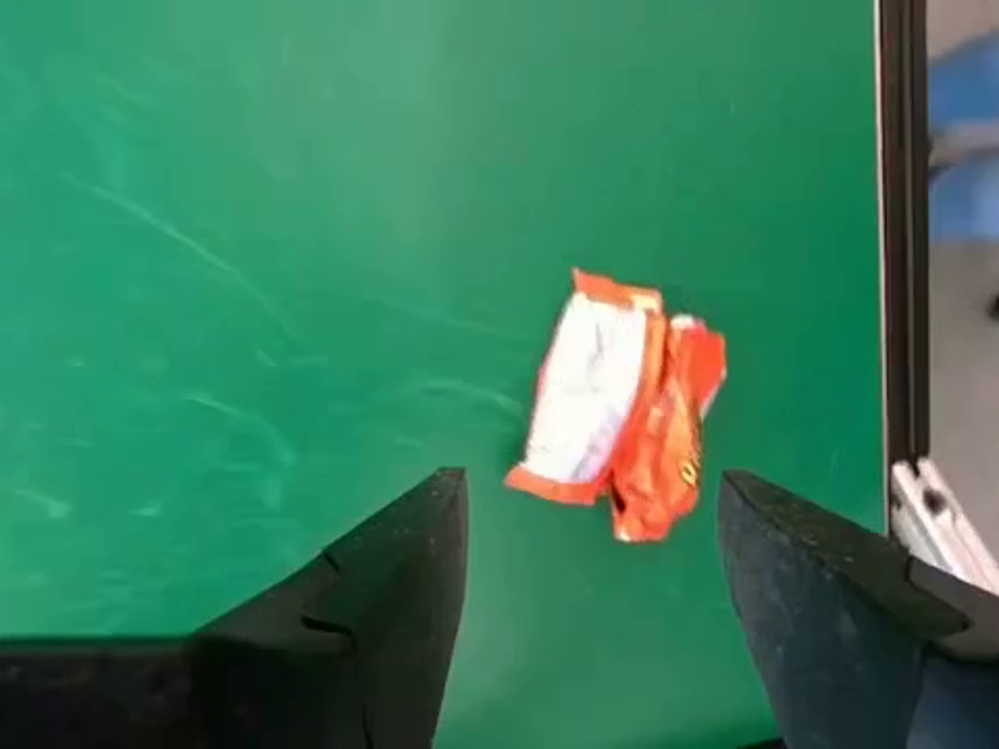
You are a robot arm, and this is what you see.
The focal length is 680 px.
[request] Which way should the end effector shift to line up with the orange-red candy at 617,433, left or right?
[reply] right
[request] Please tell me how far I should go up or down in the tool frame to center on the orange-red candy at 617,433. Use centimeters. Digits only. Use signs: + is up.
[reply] -3.6
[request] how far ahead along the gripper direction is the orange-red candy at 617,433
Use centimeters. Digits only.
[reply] 10.6
